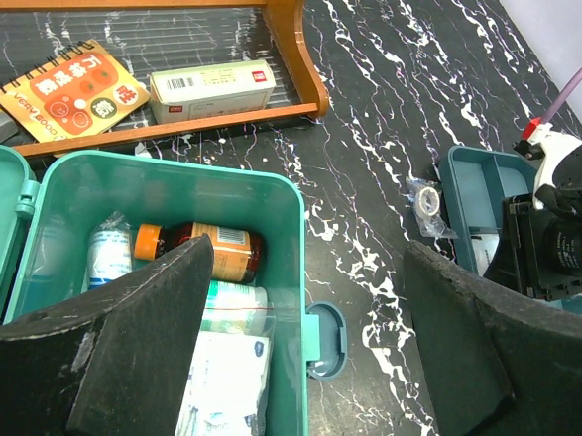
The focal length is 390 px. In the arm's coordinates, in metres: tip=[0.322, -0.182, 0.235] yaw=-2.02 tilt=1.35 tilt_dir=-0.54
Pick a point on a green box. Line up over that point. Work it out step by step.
Green box: pixel (89, 183)
Spot straight below the gripper: (234, 315)
Gap right in the picture ≈ -0.107 m
Gap up in the picture ≈ 0.075 m
Picture right, in the arm's axes = (cos(yaw), sin(yaw)) = (cos(-2.02), sin(-2.02)) = (-0.434, -0.901)
Picture up, in the arm's axes = (-sin(yaw), cos(yaw)) = (0.901, -0.434)
Move = gap right × picture right + gap up × picture up = -0.107 × (-0.434, -0.901) + 0.075 × (0.901, -0.434) = (0.114, 0.064) m
New position = tip + move = (0.322, -0.182) + (0.114, 0.064) = (0.436, -0.118) m
Length of the move = √(0.114² + 0.064²) = 0.131 m
Lined up before the move (within 0.02 m)? 0.131 ≥ 0.02, so no
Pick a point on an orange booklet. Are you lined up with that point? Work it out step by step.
Orange booklet: pixel (77, 94)
Spot straight below the gripper: (234, 315)
Gap right in the picture ≈ -0.155 m
Gap up in the picture ≈ 0.196 m
Picture right, in the arm's axes = (cos(yaw), sin(yaw)) = (cos(-2.02), sin(-2.02)) = (-0.434, -0.901)
Picture up, in the arm's axes = (-sin(yaw), cos(yaw)) = (0.901, -0.434)
Move = gap right × picture right + gap up × picture up = -0.155 × (-0.434, -0.901) + 0.196 × (0.901, -0.434) = (0.244, 0.055) m
New position = tip + move = (0.322, -0.182) + (0.244, 0.055) = (0.566, -0.127) m
Length of the move = √(0.244² + 0.055²) = 0.250 m
Lined up (within 0.02 m)? 0.250 ≥ 0.02, so no
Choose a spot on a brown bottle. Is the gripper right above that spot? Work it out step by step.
Brown bottle: pixel (236, 248)
Spot straight below the gripper: (234, 315)
Gap right in the picture ≈ -0.001 m
Gap up in the picture ≈ 0.054 m
Picture right, in the arm's axes = (cos(yaw), sin(yaw)) = (cos(-2.02), sin(-2.02)) = (-0.434, -0.901)
Picture up, in the arm's axes = (-sin(yaw), cos(yaw)) = (0.901, -0.434)
Move = gap right × picture right + gap up × picture up = -0.001 × (-0.434, -0.901) + 0.054 × (0.901, -0.434) = (0.049, -0.023) m
New position = tip + move = (0.322, -0.182) + (0.049, -0.023) = (0.371, -0.205) m
Length of the move = √(0.049² + (-0.023)²) = 0.054 m
Lined up (within 0.02 m)? 0.054 ≥ 0.02, so no
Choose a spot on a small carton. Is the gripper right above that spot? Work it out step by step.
Small carton: pixel (232, 88)
Spot straight below the gripper: (234, 315)
Gap right in the picture ≈ -0.019 m
Gap up in the picture ≈ 0.208 m
Picture right, in the arm's axes = (cos(yaw), sin(yaw)) = (cos(-2.02), sin(-2.02)) = (-0.434, -0.901)
Picture up, in the arm's axes = (-sin(yaw), cos(yaw)) = (0.901, -0.434)
Move = gap right × picture right + gap up × picture up = -0.019 × (-0.434, -0.901) + 0.208 × (0.901, -0.434) = (0.196, -0.073) m
New position = tip + move = (0.322, -0.182) + (0.196, -0.073) = (0.518, -0.255) m
Length of the move = √(0.196² + (-0.073)²) = 0.209 m
Lined up (within 0.02 m)? 0.209 ≥ 0.02, so no
